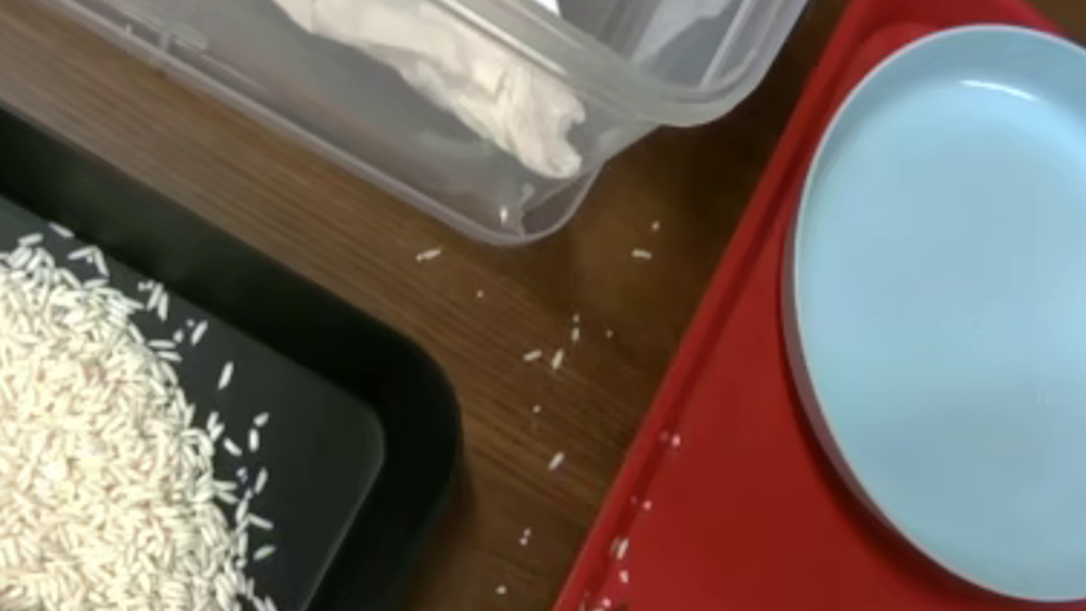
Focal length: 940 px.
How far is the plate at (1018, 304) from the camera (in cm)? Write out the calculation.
Actual size ~ 18.3 cm
Edges: (1018, 30), (1018, 595)
Size in pixels = 595 - 30 = 565 px
Depth = focal length * actual size / size in pixels = 940 * 18.3 / 565 = 30.4 cm
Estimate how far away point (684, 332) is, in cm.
28.3
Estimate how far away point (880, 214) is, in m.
0.300
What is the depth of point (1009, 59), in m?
0.307
